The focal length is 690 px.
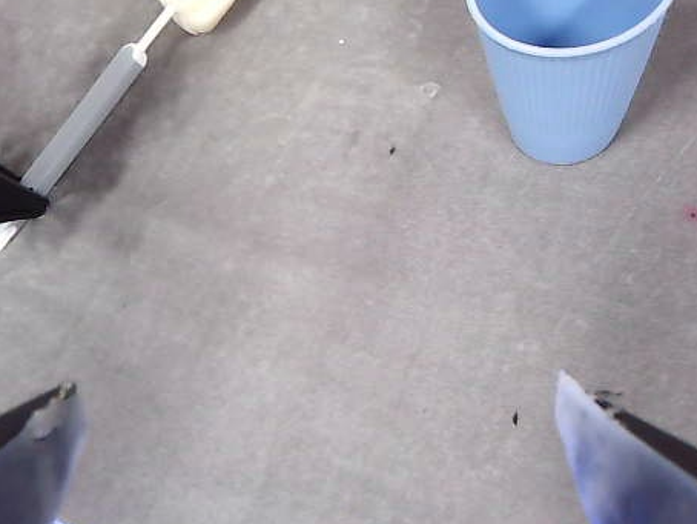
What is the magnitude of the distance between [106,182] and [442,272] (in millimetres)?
226

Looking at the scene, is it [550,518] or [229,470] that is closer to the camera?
[550,518]

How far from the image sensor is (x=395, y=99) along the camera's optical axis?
413 mm

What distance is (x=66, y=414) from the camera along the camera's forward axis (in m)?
0.114

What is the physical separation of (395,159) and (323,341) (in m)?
0.114

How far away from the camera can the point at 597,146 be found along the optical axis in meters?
0.360

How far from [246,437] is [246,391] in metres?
0.024

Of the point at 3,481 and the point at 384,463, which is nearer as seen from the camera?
the point at 3,481

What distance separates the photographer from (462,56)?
0.414 metres

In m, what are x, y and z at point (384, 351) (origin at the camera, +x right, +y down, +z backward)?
(0.019, 0.046, -0.356)

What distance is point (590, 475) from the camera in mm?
119

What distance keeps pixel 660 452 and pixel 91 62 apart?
0.474 m

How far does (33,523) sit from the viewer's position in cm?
10.6

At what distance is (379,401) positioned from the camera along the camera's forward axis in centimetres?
34.7

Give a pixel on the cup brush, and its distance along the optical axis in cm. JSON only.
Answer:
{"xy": [102, 103], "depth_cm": 45.1}

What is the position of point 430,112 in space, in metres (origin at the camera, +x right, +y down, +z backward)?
(0.047, -0.086, -0.404)

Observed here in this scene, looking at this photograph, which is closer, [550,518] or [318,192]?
[550,518]

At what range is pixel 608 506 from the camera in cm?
11.4
